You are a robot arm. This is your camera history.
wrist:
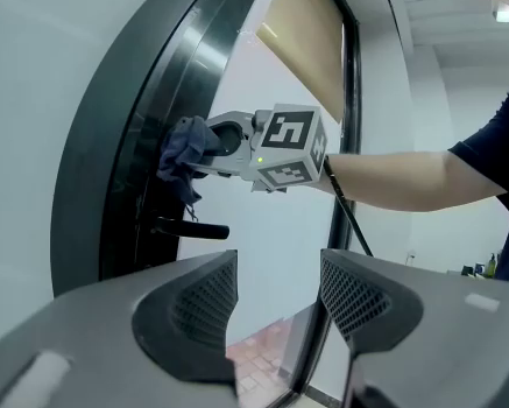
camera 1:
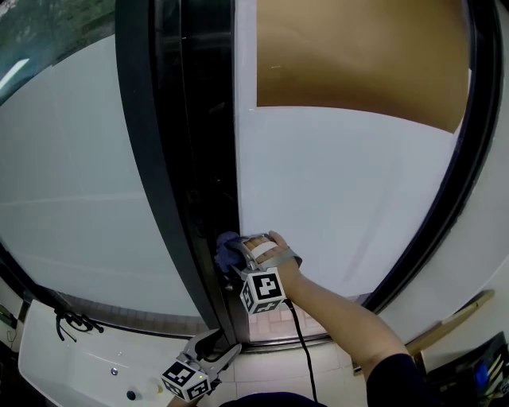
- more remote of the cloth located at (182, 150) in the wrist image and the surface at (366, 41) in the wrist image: surface at (366, 41) in the wrist image
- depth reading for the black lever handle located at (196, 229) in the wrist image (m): 0.260
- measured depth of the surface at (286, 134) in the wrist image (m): 0.165
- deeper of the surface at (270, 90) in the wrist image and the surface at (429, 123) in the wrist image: surface at (429, 123) in the wrist image
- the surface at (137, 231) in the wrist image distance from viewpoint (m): 0.222
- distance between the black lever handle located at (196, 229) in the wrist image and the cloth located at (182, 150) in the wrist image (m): 0.114
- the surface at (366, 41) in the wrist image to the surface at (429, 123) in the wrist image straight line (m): 0.767
